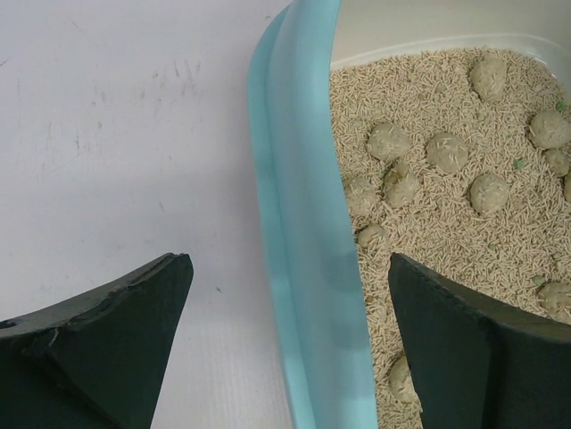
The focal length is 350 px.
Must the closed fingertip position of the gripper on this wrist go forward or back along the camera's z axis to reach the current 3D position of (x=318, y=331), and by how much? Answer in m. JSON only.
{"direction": "forward", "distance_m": 0.032}

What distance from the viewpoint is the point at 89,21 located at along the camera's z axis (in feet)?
1.05

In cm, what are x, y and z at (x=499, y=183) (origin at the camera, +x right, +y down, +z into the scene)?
(18.3, -2.9, 29.7)

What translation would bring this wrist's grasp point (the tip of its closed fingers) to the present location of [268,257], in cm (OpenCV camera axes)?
(-1.1, 0.8, 7.7)

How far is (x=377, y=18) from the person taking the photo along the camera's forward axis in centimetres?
26.8

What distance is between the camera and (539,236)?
307 millimetres

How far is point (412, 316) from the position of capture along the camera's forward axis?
0.390 feet

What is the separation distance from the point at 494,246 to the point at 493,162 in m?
0.07

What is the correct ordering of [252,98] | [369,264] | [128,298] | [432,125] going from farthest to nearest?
[432,125], [369,264], [252,98], [128,298]

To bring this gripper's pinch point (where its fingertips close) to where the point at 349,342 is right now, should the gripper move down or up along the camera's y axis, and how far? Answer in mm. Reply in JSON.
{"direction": "down", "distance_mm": 40}

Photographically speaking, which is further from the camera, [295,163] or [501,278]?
[501,278]

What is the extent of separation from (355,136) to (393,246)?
100mm

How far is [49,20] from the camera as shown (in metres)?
0.32

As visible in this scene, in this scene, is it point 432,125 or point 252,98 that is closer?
point 252,98

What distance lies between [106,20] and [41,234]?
8.07 inches

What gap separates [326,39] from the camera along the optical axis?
0.16m

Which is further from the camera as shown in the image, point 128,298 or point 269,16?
point 269,16

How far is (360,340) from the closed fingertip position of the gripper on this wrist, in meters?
0.05

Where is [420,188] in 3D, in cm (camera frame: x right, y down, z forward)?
(11.6, -2.6, 29.9)

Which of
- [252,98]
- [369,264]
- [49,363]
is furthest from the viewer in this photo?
[369,264]

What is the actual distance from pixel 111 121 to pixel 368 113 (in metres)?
0.23

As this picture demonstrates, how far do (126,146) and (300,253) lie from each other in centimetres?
21.2

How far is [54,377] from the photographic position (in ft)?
0.22

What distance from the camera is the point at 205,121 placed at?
0.32 meters

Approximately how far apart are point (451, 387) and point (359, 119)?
9.95 inches

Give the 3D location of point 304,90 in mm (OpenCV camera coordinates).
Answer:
(9, -60, 164)

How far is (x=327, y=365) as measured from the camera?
17.8 cm
